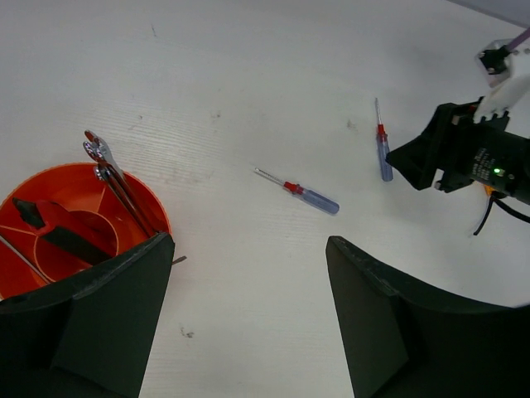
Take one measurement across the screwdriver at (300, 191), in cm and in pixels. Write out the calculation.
Real span ≈ 12.6 cm
Opposite edges: (255, 169), (338, 210)
Span in the image = √((338 − 255)² + (210 − 169)²) = 93 px
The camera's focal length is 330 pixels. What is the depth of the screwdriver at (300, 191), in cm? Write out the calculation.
Depth = focal length × real span / span in the image = 330 × 12.6 / 93 = 44.7 cm
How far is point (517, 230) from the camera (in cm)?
53.5
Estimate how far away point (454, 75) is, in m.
0.530
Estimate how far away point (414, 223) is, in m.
0.483
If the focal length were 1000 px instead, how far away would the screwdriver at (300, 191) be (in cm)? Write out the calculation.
Depth = focal length × real span / span in the image = 1000 × 12.6 / 93 = 135.5 cm
